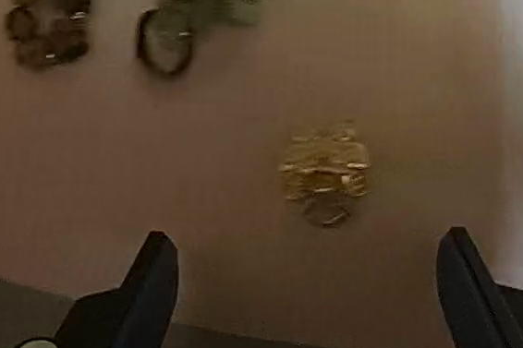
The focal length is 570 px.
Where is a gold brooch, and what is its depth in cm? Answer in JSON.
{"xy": [323, 181], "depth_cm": 13.0}
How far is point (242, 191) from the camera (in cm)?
14.1
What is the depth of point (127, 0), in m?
0.170
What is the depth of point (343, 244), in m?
0.134
